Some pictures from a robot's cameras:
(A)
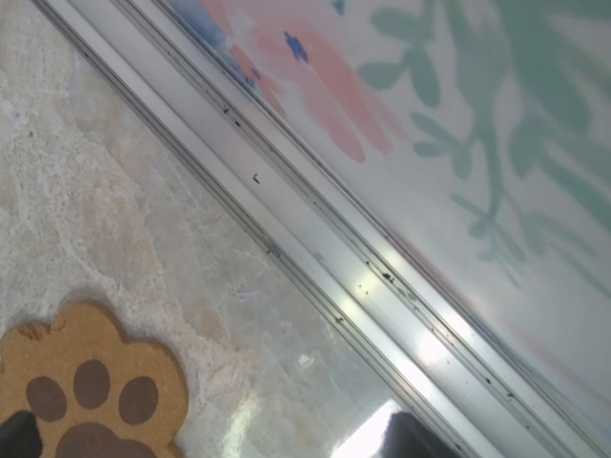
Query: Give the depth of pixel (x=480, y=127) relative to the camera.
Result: Close to 96 mm.
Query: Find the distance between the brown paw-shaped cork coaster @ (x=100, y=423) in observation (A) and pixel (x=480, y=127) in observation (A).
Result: Roughly 199 mm in a straight line.
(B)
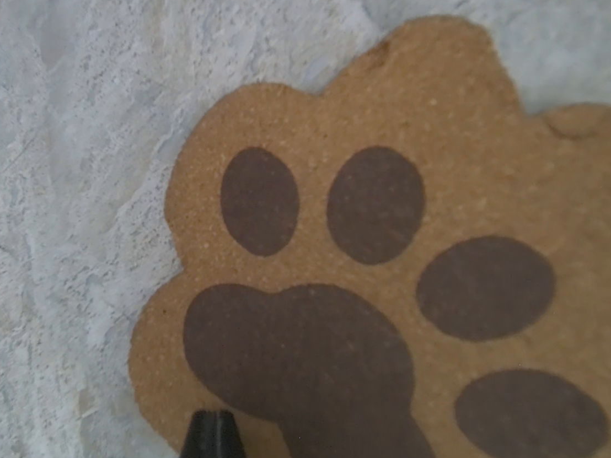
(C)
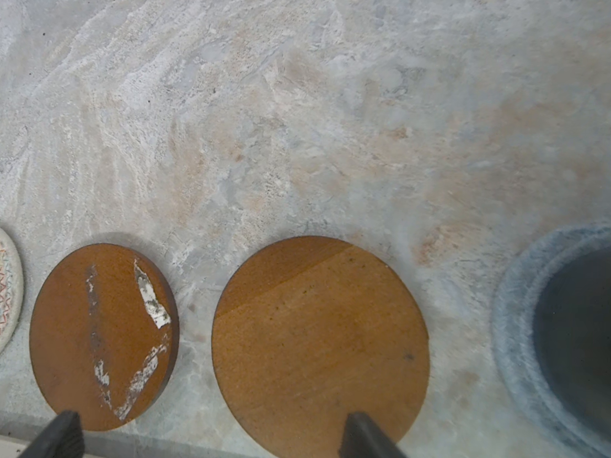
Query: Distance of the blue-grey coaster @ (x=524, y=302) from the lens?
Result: The depth is 201 mm.
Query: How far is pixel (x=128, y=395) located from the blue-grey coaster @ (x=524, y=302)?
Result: roughly 209 mm
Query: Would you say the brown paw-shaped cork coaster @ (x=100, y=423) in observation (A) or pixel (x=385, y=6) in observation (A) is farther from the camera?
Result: The brown paw-shaped cork coaster @ (x=100, y=423) in observation (A) is the farther one.
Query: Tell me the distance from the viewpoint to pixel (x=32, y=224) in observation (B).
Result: Depth: 105 mm.
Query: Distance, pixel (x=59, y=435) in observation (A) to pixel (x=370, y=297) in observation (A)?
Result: Straight line: 178 mm.
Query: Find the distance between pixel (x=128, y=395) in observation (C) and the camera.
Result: 204 mm or so.
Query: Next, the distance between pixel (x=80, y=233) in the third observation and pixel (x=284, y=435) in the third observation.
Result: ~182 mm
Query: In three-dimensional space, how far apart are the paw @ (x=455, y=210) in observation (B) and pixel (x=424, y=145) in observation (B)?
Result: Looks like 14 mm.
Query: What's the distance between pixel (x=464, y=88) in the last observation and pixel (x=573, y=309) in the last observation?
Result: About 115 mm apart.
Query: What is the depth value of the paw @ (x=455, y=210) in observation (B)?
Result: 88 mm.
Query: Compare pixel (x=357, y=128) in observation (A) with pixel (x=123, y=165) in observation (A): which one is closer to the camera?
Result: Pixel (x=357, y=128) in observation (A) is closer to the camera.
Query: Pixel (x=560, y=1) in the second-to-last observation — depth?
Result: Close to 90 mm.
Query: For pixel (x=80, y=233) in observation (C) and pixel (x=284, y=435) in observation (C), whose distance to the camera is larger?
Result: I'd go with pixel (x=80, y=233) in observation (C).
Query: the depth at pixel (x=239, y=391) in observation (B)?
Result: 97 mm, roughly.
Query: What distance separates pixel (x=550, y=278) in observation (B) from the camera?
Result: It's roughly 88 mm from the lens.
